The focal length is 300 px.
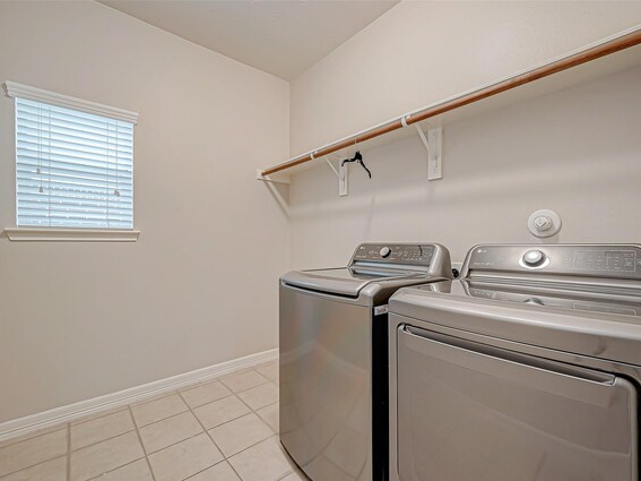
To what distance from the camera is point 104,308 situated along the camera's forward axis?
192 cm

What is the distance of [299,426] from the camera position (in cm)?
134

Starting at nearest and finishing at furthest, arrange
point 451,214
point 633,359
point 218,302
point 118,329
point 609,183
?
point 633,359, point 609,183, point 451,214, point 118,329, point 218,302

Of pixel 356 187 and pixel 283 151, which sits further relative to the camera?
pixel 283 151

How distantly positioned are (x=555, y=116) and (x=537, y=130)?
0.25 feet

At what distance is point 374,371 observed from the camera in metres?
1.02

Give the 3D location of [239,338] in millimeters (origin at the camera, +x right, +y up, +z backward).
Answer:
(-674, -820, -2498)

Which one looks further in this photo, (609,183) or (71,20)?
(71,20)

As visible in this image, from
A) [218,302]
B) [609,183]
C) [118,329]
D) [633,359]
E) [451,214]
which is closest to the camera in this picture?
[633,359]

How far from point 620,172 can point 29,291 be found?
112 inches

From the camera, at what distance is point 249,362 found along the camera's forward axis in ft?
8.31

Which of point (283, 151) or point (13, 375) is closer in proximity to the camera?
point (13, 375)

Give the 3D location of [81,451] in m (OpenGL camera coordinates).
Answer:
(-1.19, -1.06, -1.52)

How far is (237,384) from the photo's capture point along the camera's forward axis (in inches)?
87.3

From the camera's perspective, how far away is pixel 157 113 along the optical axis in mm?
2116

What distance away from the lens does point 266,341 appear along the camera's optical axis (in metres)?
2.66

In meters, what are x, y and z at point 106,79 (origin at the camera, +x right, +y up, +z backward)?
(-1.35, 1.02, -1.92)

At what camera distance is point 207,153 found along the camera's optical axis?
2335 millimetres

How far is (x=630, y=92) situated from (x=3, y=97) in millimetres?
2873

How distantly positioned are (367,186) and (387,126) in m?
0.51

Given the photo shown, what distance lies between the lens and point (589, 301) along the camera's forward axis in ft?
2.74

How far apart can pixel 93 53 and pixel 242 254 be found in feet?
5.30

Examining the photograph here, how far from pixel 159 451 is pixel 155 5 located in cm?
259
